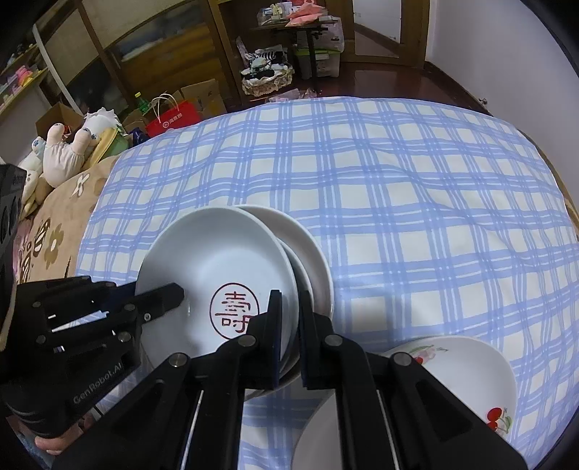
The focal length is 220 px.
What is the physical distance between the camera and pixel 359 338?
0.518 feet

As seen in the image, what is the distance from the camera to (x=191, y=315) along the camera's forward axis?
0.488 feet

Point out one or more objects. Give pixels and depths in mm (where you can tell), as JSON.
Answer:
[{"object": "basket", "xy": [268, 80], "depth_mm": 896}, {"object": "floral brown blanket", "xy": [47, 239]}, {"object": "blue checked cloth", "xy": [416, 188], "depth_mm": 203}]

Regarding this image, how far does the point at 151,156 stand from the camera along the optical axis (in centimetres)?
32.9

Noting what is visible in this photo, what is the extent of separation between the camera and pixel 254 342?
7.6cm

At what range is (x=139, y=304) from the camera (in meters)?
0.110

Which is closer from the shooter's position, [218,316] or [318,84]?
[218,316]

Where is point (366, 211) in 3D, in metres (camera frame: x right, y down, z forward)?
(0.074, -0.027, 0.204)

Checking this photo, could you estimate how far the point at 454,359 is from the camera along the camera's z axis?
0.372ft

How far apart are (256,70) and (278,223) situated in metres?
1.158

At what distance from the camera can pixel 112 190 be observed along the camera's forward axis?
30.5cm

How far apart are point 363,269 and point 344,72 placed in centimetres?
168.4

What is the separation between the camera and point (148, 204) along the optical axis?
0.284m

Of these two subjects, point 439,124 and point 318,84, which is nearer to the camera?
point 439,124

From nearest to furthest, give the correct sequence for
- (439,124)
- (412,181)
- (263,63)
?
(412,181)
(439,124)
(263,63)

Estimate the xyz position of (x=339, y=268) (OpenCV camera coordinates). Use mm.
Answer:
(43, 24, 183)

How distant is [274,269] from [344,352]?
7.5cm

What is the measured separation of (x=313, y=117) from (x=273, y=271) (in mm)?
251
